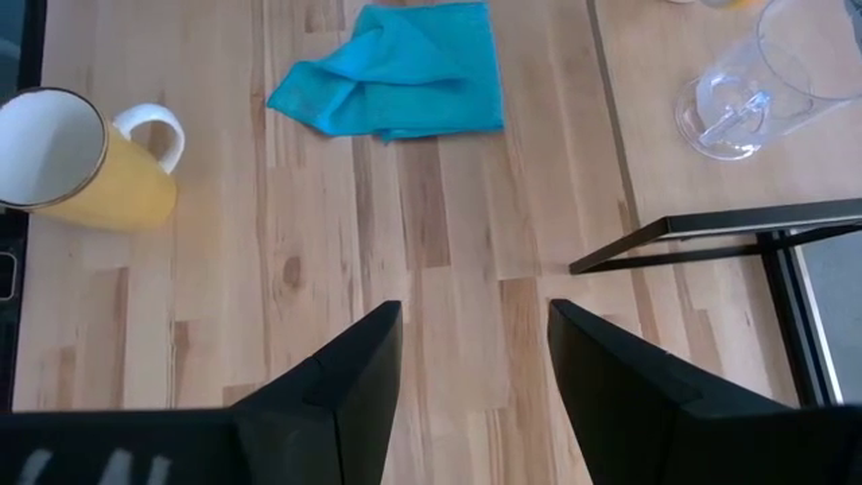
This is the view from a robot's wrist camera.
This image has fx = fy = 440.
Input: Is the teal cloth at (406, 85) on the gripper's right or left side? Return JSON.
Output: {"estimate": "left"}
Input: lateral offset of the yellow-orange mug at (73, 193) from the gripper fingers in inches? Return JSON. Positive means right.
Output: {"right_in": -11}
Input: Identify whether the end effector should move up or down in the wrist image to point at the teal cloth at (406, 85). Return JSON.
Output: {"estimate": "up"}
